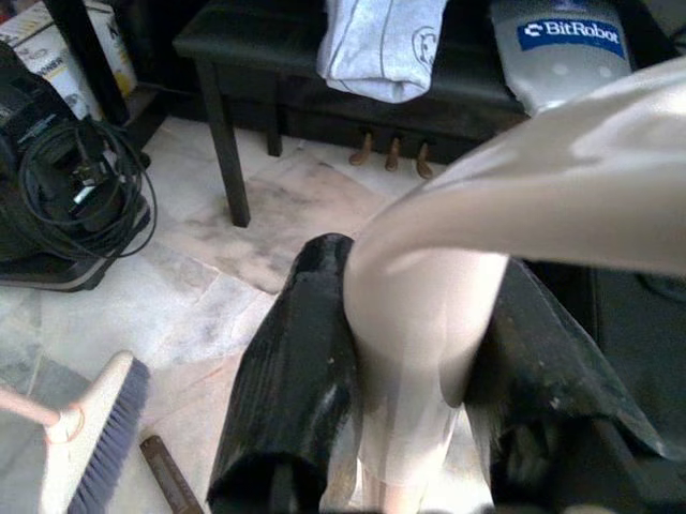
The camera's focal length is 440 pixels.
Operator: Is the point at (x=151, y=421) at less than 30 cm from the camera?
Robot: No.
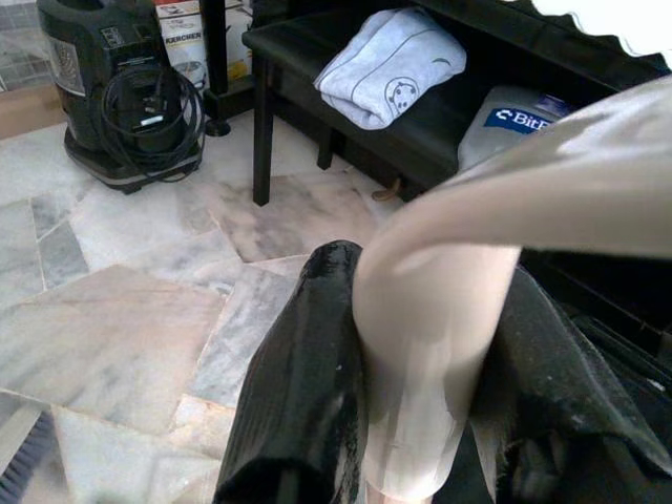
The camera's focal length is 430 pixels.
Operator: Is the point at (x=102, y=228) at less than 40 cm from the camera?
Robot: No.
